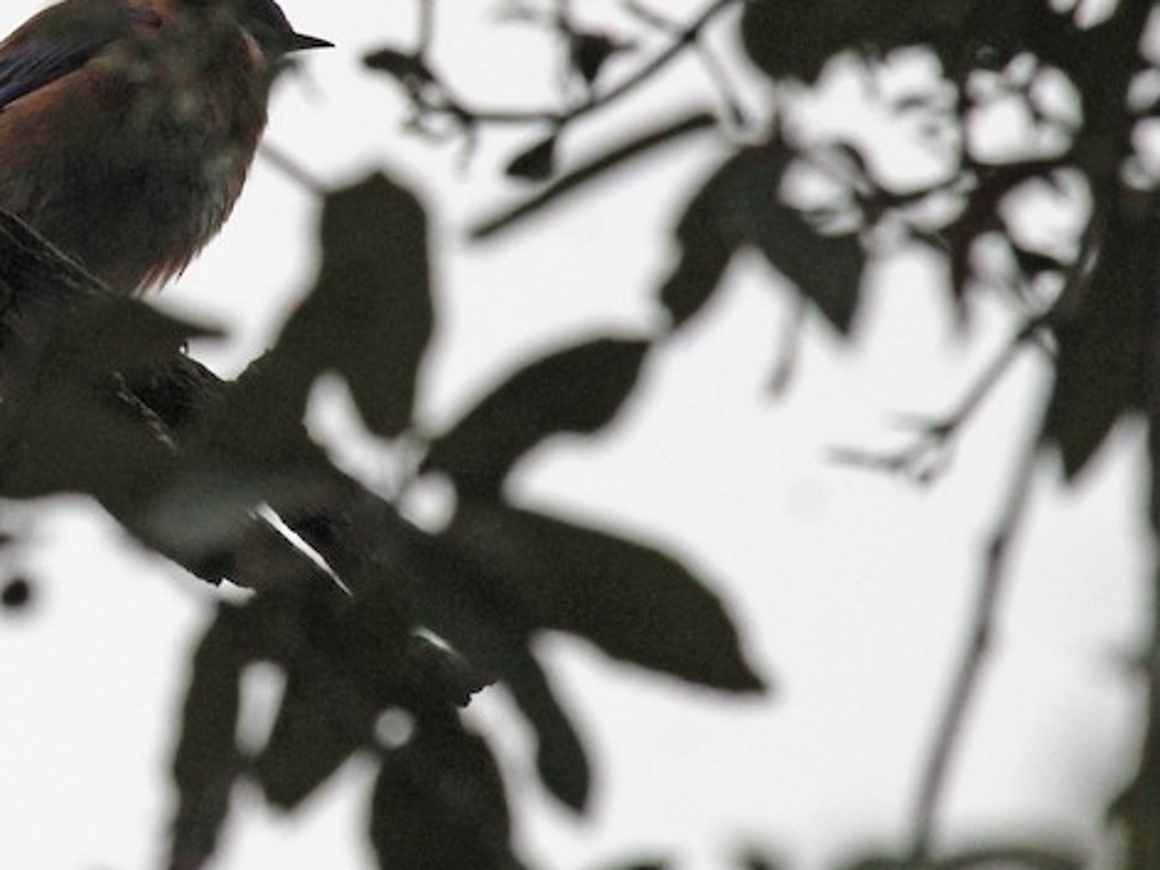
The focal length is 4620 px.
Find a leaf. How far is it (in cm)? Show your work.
Position in the image: (598, 593)
Edge pixels: (450, 524), (758, 672)
Span in pixels = √((758 − 450)² + (672 − 524)²) = 342 px
Real span ≈ 8.0 cm
Depth = focal length × real span ÷ span in pixels = 4620 × 8.0 ÷ 342 = 108.1 cm
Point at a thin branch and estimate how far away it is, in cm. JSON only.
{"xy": [942, 753], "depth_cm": 102.0}
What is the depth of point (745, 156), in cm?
125.6
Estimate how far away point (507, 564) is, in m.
1.09
